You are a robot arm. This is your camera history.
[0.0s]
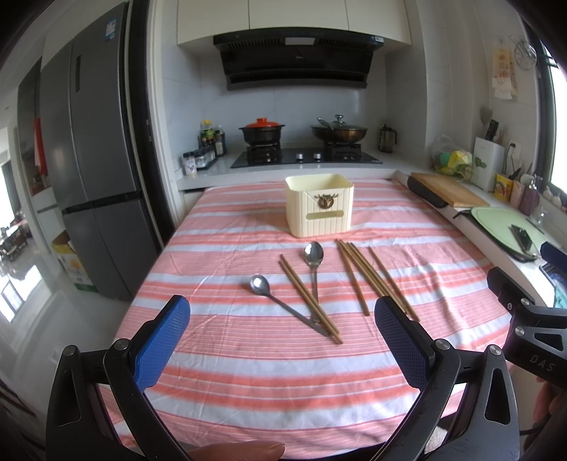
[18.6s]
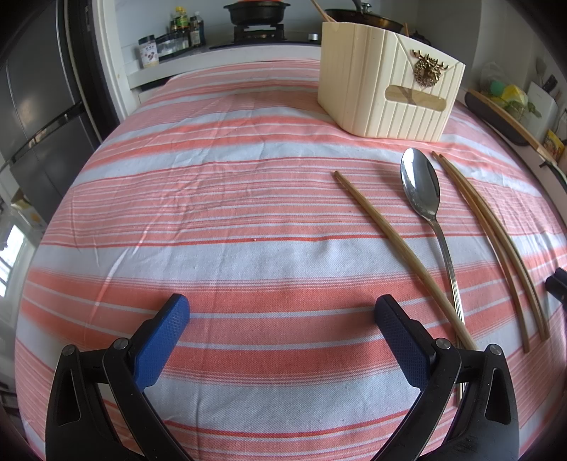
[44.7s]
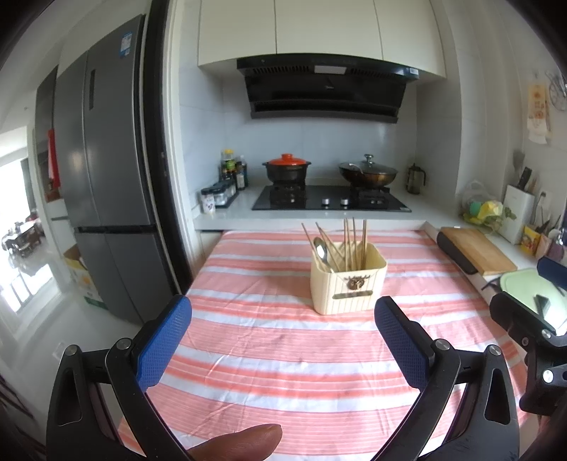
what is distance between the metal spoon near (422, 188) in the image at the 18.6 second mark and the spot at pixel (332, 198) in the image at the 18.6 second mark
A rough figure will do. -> 0.08 m.
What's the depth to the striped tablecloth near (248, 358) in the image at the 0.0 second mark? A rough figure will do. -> 0.28 m.
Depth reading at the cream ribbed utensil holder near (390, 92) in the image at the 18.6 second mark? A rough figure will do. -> 0.16 m.
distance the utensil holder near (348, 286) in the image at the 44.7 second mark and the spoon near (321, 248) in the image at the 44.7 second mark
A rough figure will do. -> 0.12 m.
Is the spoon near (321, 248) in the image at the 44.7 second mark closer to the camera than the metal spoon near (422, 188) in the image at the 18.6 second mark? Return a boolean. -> False
